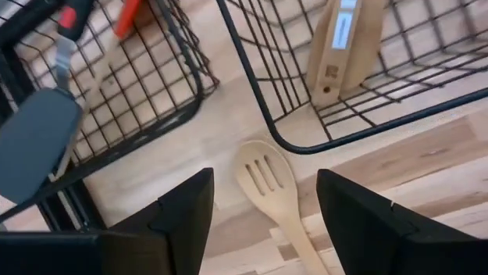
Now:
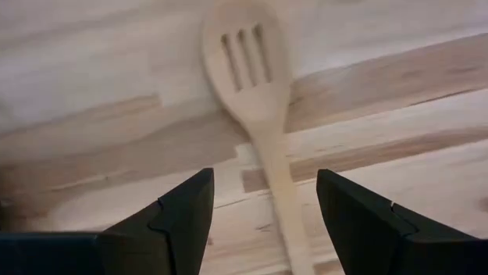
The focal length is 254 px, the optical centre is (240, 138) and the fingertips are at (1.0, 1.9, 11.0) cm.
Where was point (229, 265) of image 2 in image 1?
out of view
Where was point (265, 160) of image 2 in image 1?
[292, 237]
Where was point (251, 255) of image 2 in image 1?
out of view
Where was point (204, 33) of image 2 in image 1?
[234, 164]
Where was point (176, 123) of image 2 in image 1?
[228, 218]
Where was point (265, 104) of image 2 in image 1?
[282, 201]
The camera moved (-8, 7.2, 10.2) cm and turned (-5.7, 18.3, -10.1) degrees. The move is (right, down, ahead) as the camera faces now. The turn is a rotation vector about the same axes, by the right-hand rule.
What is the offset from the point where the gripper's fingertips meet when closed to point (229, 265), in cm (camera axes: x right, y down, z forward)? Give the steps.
Same point in image 1: out of view, so can't triangulate
Estimated depth ≈ 24.6 cm
Right of the camera = (x - centre x) · depth / focal length = (229 - 240) · 24.6 / 254 = -1.1 cm
Down from the camera = (y - centre y) · depth / focal length = (265 - 138) · 24.6 / 254 = 12.3 cm
Offset = (right, down, depth) - fingertips = (-1.1, 12.3, 24.6) - (1.0, 1.9, 11.0) = (-2.1, 10.4, 13.6) cm
Would the fingertips close on that exact spot? no
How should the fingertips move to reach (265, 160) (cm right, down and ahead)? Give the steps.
Same point in image 1: (292, 237)
Lens distortion: small
Corrected for the turn = (292, 237) rotated by (5.7, -18.3, 10.1) degrees = (195, 209)
Shift in x = 195 - 265 = -70 px
Pixels from centre = 195 - 240 = -45 px
Depth = (focal length · move right - pixels from centre · move ahead) / shift = (254 · (-8) - (-45) · 10.2) / (-70) = (-2032 - (-459)) / (-70) = -1573 / (-70) = 22.5 cm
Right of the camera = (x - centre x) · depth / focal length = (265 - 240) · 22.5 / 254 = 2.2 cm
Down from the camera = (y - centre y) · depth / focal length = (160 - 138) · 22.5 / 254 = 1.9 cm
Offset = (right, down, depth) - fingertips = (2.2, 1.9, 22.5) - (1.0, 1.9, 11.0) = (1.2, 0.0, 11.5) cm
Would the fingertips close on that exact spot? no
